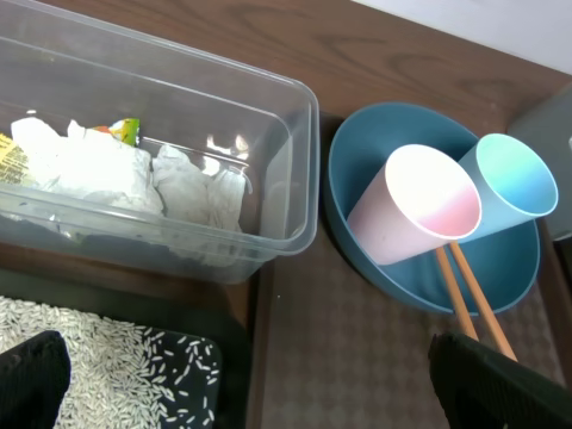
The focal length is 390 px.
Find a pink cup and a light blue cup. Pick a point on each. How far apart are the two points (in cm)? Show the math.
Pink cup: pixel (414, 200), depth ~ 31.3 cm
Light blue cup: pixel (509, 172), depth ~ 33.3 cm
Gap in the image plane ~ 9.6 cm
Depth gap = 33.3 - 31.3 = 2.0 cm
Straight-line distance = sqrt(gap in the image plane**2 + depth gap**2) = sqrt(9.6**2 + 2.0**2) = 9.8 cm
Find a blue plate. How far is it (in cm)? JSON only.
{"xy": [390, 125], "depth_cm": 37.7}
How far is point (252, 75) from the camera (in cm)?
26.6
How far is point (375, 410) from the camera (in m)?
0.277
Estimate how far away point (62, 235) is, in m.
0.248
